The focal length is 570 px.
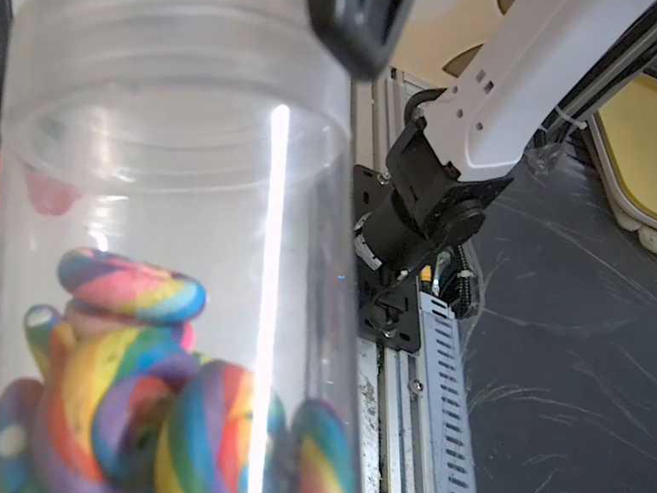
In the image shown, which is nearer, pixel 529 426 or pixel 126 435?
pixel 126 435

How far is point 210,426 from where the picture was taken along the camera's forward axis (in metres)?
0.072

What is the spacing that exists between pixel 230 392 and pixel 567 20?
38.5 cm

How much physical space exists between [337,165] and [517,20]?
0.373 meters

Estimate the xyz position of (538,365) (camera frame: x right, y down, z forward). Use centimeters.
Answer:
(18.9, 10.6, 63.5)

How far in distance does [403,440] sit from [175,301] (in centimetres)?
45.6

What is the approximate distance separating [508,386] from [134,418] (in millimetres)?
567

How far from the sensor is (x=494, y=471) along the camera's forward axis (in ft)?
1.757

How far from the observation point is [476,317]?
2.053 ft

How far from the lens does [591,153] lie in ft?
2.968

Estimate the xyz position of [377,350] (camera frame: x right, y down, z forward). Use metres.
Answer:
(0.036, 0.084, 0.538)

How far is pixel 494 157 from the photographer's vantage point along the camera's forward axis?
473 mm

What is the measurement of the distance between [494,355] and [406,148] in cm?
21.3

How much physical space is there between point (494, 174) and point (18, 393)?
45.6cm

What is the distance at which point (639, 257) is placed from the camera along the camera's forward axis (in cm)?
83.5

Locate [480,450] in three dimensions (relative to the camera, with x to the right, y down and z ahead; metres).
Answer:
(0.116, 0.159, 0.539)

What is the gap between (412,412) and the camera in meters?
0.522

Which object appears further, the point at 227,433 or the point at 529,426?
the point at 529,426

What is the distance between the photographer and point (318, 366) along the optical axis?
0.273 ft

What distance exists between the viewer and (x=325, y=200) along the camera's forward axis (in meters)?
0.088
